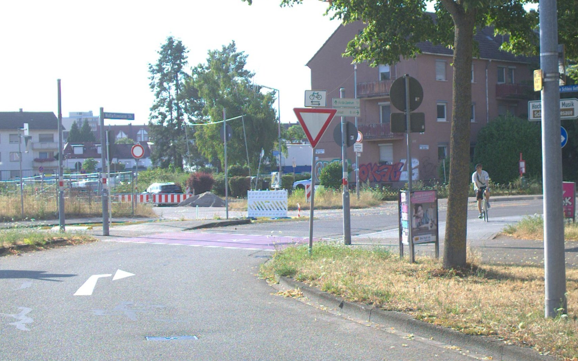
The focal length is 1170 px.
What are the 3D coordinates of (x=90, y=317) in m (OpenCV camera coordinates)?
(-2.23, 1.53, 13.09)

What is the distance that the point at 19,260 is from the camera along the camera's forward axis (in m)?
23.1

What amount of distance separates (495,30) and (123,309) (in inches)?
315

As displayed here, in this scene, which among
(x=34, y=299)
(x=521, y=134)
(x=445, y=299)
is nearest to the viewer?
(x=445, y=299)

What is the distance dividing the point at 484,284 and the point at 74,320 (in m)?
5.71

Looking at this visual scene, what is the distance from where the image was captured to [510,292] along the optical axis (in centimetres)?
1428

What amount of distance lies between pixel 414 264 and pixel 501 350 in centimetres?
954

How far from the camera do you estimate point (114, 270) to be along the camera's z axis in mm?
20383

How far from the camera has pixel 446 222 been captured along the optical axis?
19662 mm

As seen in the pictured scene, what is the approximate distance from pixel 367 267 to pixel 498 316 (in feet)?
23.6

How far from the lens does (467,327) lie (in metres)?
10.7

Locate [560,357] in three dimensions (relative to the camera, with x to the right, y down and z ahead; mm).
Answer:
(2095, 1357, 8993)

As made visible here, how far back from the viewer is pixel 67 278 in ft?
61.3

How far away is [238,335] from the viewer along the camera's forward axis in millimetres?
11531

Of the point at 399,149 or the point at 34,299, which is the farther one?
the point at 399,149

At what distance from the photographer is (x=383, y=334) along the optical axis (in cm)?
1146

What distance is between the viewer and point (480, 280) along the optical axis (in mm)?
15824

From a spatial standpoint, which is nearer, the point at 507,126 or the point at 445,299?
the point at 445,299

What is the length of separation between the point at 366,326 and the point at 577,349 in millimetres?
3286

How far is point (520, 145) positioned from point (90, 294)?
207 ft

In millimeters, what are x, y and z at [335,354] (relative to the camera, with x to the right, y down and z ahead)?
(400, 1496, 10101)

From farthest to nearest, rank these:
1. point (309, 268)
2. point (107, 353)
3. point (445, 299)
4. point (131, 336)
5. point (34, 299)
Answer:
1. point (309, 268)
2. point (34, 299)
3. point (445, 299)
4. point (131, 336)
5. point (107, 353)

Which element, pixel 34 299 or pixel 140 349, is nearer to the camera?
pixel 140 349
